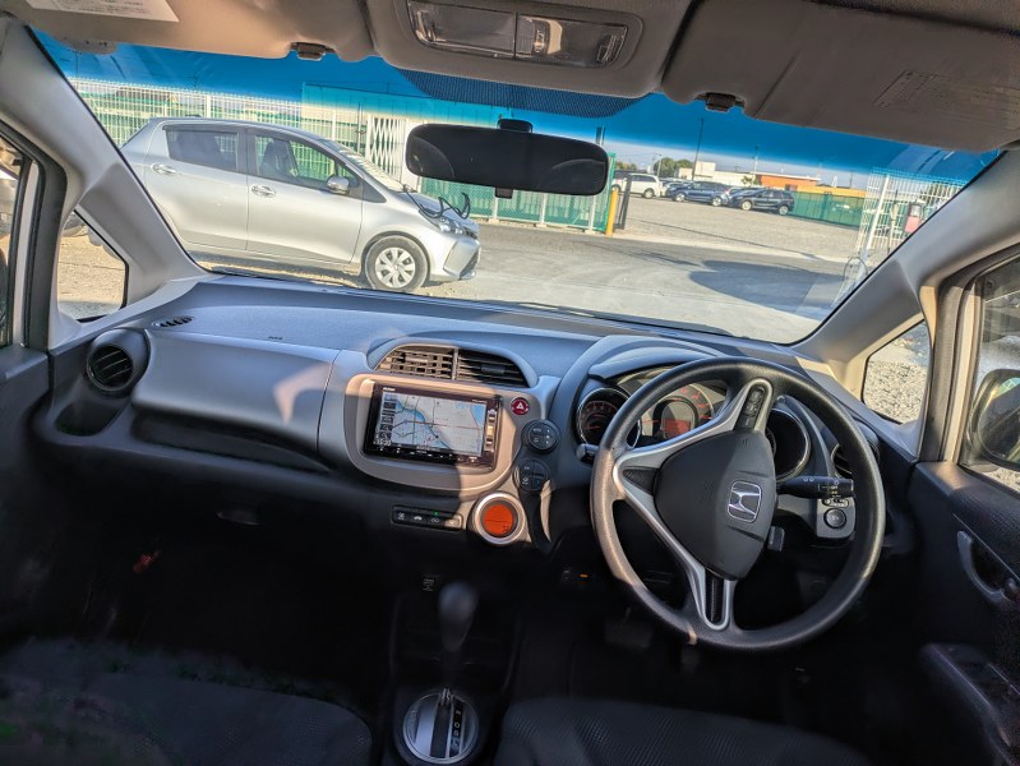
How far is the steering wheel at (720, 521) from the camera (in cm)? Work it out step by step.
Endpoints: (589, 508), (886, 508)
Actual size ≈ 38.8 cm
Size in the image = 886 − 589 = 297 px
Focal length ≈ 740 px
Distance from the camera = focal length × actual size / size in the image = 740 × 38.8 / 297 = 96.7 cm
